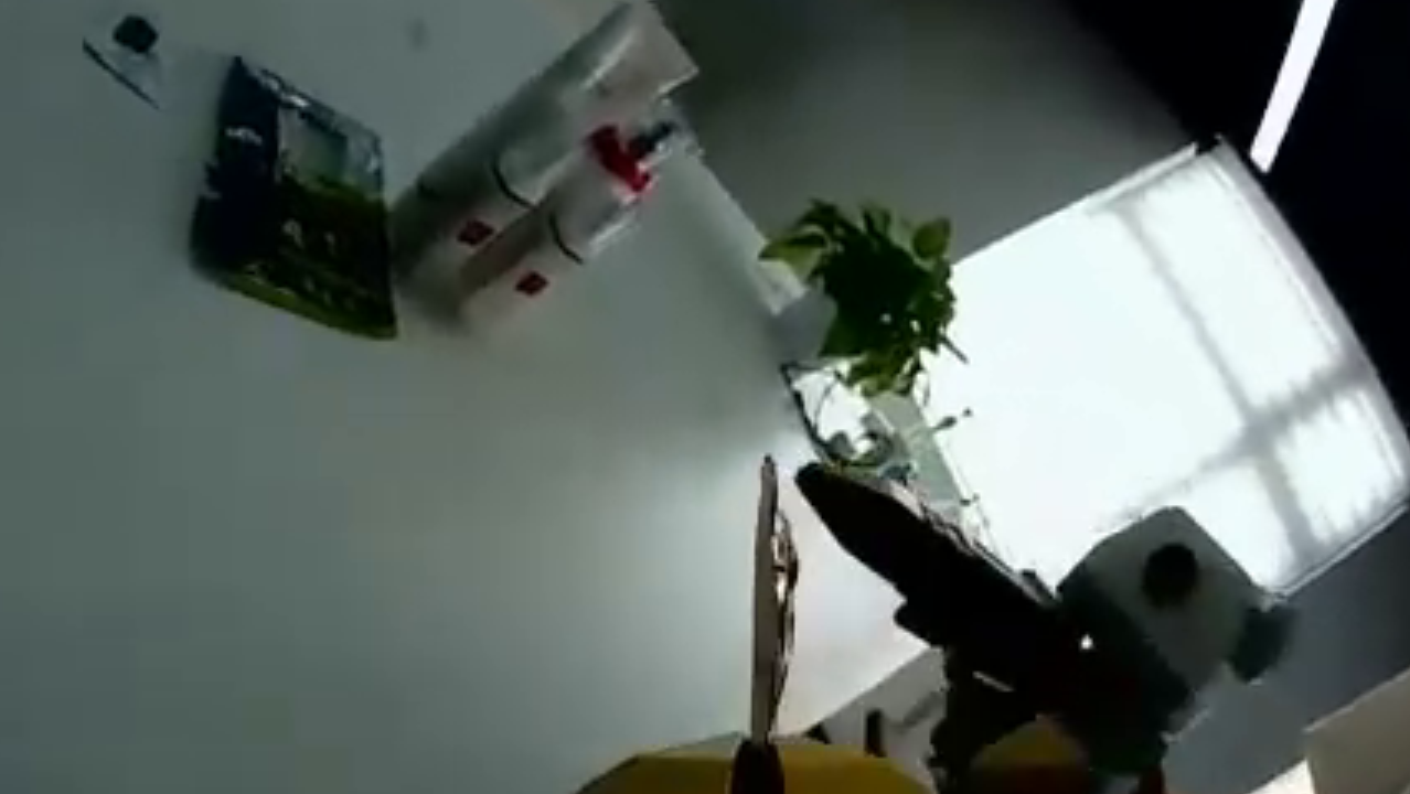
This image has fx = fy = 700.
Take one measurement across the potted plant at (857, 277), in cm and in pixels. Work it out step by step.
Real size ≈ 34.9 cm
Edges: (854, 214), (863, 396)
Size in pixels = √((863 - 854)² + (396 - 214)²) = 182 px
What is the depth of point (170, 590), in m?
0.152
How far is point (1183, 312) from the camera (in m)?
2.348
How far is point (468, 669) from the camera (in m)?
0.257
